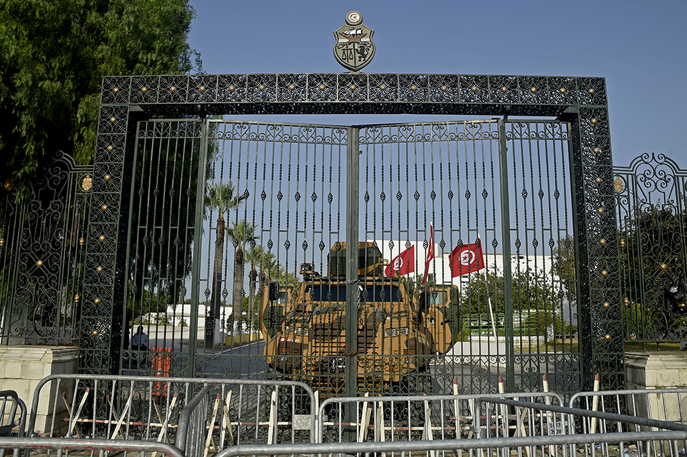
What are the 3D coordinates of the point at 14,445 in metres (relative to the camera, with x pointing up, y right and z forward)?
(-1.11, -1.68, 2.70)

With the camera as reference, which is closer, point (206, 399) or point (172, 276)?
point (206, 399)

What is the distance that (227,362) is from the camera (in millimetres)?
7309

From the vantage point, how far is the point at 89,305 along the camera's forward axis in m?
7.38

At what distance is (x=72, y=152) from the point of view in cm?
1100

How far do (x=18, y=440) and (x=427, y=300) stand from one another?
562 cm

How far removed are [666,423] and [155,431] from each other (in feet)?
21.5

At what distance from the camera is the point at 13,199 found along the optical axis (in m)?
8.04

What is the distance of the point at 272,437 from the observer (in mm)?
5719

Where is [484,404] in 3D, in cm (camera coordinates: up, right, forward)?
(-255, 203, 763)

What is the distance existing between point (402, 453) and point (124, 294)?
5844 mm

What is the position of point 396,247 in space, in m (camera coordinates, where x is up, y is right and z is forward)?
(-0.67, 1.89, 18.97)

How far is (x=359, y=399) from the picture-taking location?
4652 mm

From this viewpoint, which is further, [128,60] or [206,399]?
[128,60]

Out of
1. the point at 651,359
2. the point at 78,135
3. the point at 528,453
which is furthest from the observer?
the point at 78,135

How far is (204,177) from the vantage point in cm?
764

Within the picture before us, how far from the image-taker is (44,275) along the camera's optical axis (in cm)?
908

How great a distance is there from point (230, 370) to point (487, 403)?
3903mm

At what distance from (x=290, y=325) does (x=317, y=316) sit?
0.43 metres

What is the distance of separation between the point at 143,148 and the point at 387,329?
458 centimetres

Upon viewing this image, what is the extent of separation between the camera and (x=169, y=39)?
1272cm

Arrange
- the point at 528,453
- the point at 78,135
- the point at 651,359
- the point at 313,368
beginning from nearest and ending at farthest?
the point at 528,453
the point at 651,359
the point at 313,368
the point at 78,135

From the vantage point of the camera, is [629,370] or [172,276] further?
[172,276]
